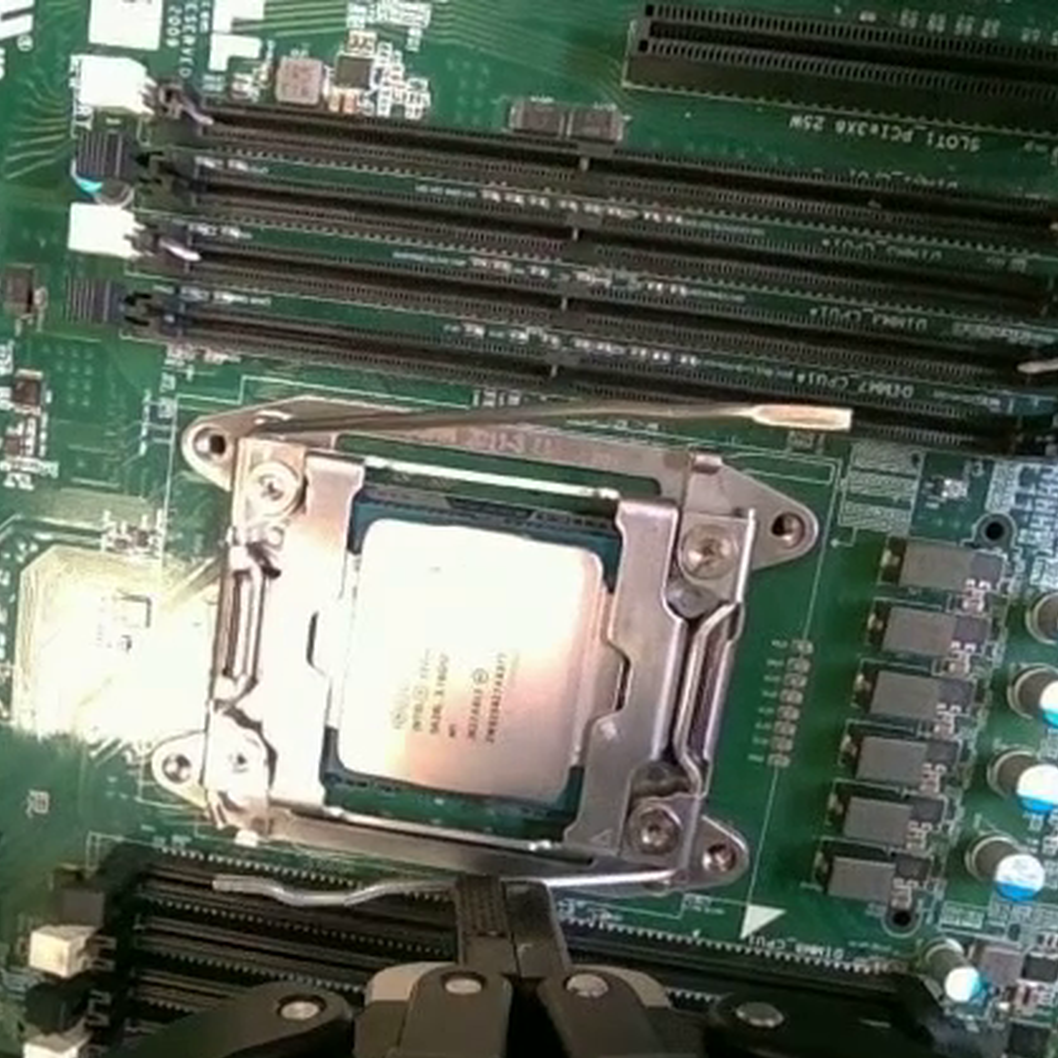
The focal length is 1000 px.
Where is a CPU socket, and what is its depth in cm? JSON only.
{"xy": [479, 621], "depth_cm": 15.8}
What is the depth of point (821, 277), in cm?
15.0
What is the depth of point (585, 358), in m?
0.155
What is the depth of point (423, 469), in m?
0.159
